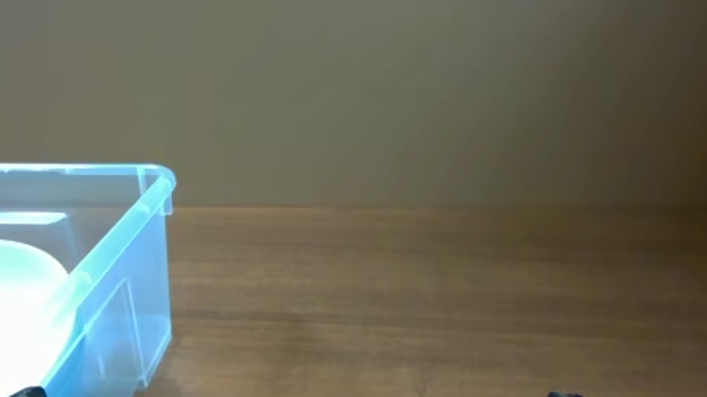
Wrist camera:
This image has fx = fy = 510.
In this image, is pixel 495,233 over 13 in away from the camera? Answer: yes
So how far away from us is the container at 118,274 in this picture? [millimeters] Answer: 271 mm.
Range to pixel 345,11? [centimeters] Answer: I'd estimate 54.8 cm.
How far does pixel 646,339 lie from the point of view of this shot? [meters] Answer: Maybe 0.416 m.
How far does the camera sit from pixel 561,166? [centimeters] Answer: 63.6 cm, roughly.
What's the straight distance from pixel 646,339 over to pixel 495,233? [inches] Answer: Looks like 7.7 in.
